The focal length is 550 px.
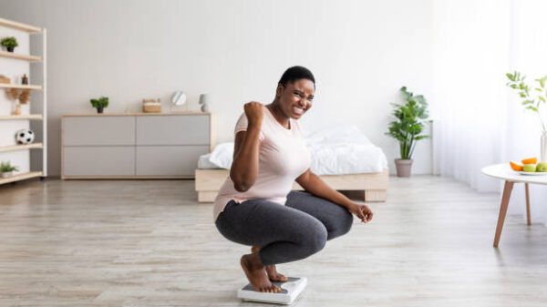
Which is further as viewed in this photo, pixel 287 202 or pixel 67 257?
pixel 67 257

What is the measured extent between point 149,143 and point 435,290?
4637 mm

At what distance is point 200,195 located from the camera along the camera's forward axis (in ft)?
15.2

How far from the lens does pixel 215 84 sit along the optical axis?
265 inches

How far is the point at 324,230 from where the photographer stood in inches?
79.6

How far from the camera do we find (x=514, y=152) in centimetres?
400

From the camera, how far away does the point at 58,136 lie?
6.88 m

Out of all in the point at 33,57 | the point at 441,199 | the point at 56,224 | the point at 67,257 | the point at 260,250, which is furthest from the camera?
the point at 33,57

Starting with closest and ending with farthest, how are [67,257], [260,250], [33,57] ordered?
[260,250], [67,257], [33,57]

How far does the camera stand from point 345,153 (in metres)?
4.64

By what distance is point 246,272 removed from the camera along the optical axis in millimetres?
2186

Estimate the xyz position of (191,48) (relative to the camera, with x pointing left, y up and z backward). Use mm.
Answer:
(1008, 1295, -6738)

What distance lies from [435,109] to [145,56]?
11.8 feet

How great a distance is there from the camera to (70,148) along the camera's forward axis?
253 inches

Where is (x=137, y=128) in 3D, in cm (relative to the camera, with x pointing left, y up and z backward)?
(159, 29, -638)

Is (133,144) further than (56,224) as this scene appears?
Yes

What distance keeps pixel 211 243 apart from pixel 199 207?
4.20ft

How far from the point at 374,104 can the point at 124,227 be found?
3.89 meters

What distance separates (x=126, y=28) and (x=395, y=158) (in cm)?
367

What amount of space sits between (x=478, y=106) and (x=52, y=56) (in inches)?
199

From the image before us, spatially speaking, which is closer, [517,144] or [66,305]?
[66,305]

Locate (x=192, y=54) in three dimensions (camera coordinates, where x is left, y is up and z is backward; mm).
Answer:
(997, 1228, -6738)

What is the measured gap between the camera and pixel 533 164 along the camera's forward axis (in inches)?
115
